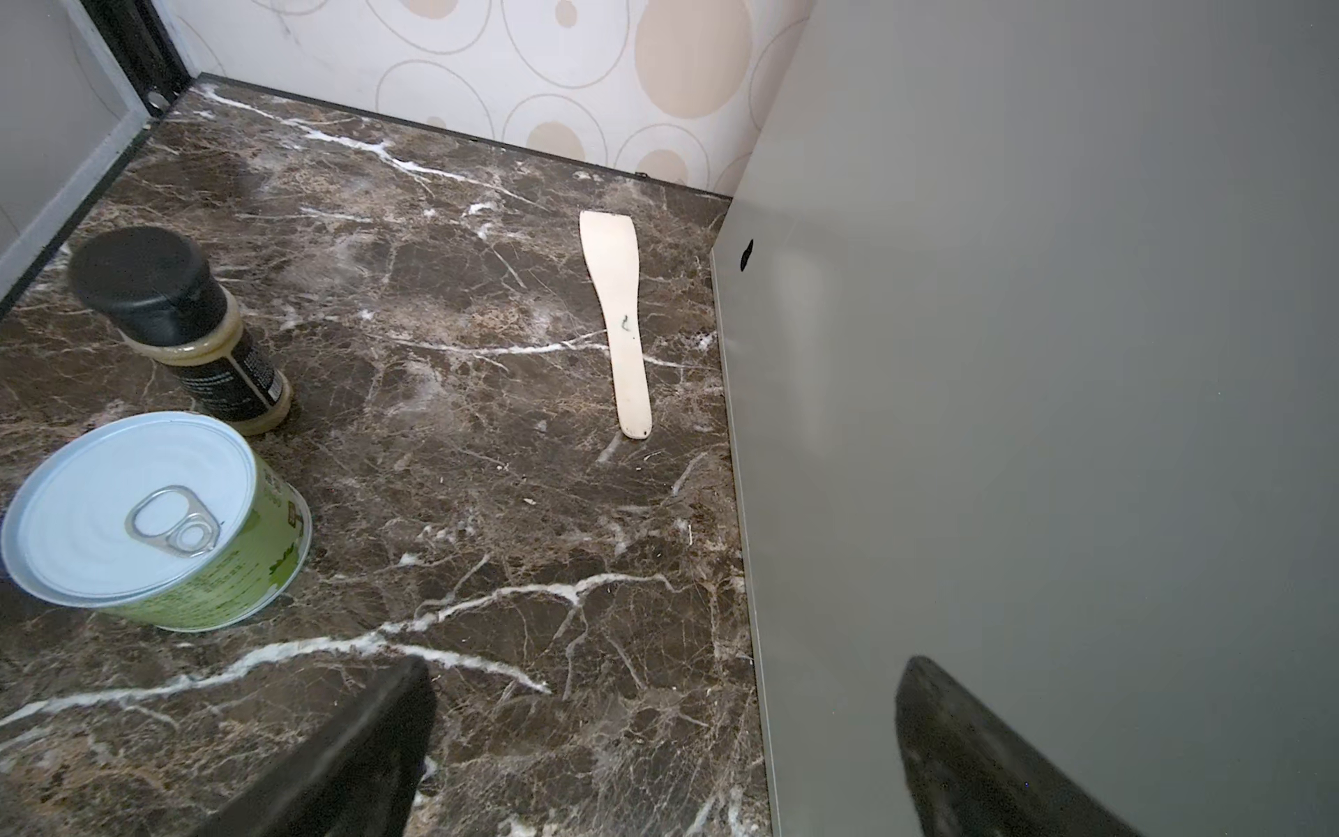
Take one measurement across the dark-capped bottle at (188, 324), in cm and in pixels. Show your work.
Real span ~ 4.1 cm
Edges: (155, 362), (222, 286)
Span in the image = sqrt((222 - 155)**2 + (362 - 286)**2) = 101 px
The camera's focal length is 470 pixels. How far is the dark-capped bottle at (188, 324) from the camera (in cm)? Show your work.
Distance from the camera = focal length * real span / span in the image = 470 * 4.1 / 101 = 19.1 cm
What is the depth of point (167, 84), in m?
0.388
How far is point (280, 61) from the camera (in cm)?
40.4
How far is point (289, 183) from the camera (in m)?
0.352
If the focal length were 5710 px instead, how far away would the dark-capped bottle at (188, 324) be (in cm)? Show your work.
Distance from the camera = focal length * real span / span in the image = 5710 * 4.1 / 101 = 231.8 cm
